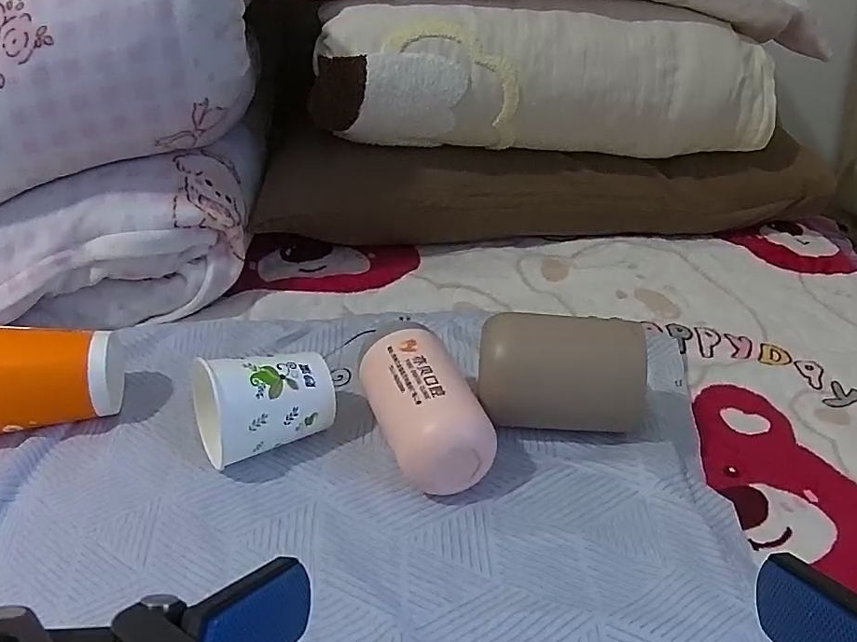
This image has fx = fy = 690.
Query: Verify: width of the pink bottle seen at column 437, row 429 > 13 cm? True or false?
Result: false
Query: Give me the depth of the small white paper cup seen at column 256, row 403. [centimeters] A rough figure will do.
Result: approx. 38 cm
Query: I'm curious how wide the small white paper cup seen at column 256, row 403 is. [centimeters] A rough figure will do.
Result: approx. 6 cm
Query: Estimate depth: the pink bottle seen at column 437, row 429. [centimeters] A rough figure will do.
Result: approx. 38 cm
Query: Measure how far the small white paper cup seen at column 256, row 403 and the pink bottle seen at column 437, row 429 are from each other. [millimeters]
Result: approx. 111 mm
